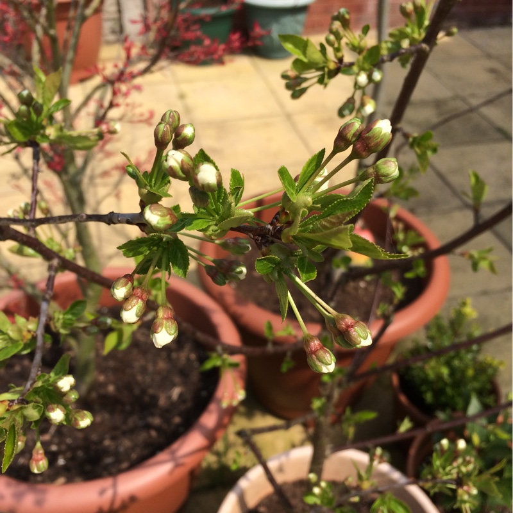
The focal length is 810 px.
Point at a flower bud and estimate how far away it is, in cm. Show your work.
Location: (163, 327)
Opposite edges: (159, 348), (167, 305)
Apparent size = √((167 − 159)² + (348 − 305)²) = 44 px
Physical size ≈ 1.5 cm
Depth = focal length × physical size / apparent size = 810 × 1.5 / 44 = 27.6 cm
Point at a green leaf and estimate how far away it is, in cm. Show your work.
Location: (372, 249)
Opposite edges: (351, 241), (404, 258)
Apparent size = √((404 − 351)² + (258 − 241)²) = 56 px
Physical size ≈ 1.7 cm
Depth = focal length × physical size / apparent size = 810 × 1.7 / 56 = 24.6 cm
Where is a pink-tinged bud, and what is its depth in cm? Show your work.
Location: (372, 139)
Opposite edges: (353, 157), (389, 122)
Apparent size = √((389 − 353)² + (157 − 122)²) = 50 px
Physical size ≈ 1.6 cm
Depth = focal length × physical size / apparent size = 810 × 1.6 / 50 = 25.9 cm
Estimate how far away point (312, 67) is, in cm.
35.4
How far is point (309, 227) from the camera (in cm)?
25.3
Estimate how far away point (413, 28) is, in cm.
36.7
